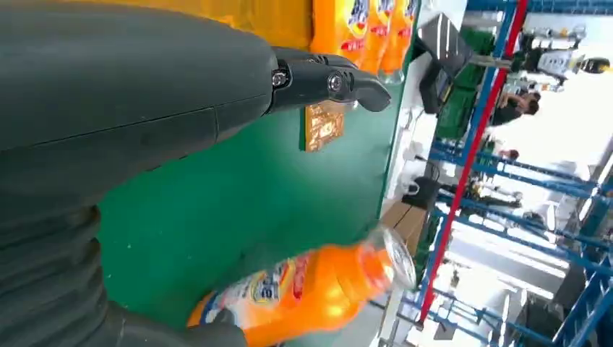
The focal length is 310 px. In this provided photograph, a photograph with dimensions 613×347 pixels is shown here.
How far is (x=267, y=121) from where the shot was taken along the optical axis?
0.413m

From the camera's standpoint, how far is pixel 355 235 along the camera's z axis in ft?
2.672

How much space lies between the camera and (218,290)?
41.8cm

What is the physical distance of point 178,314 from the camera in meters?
0.368

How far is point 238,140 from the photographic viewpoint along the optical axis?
37.7 centimetres

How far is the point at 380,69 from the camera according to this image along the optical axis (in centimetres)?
56.0

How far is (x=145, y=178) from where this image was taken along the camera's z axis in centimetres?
28.7

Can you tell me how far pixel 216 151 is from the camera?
352mm
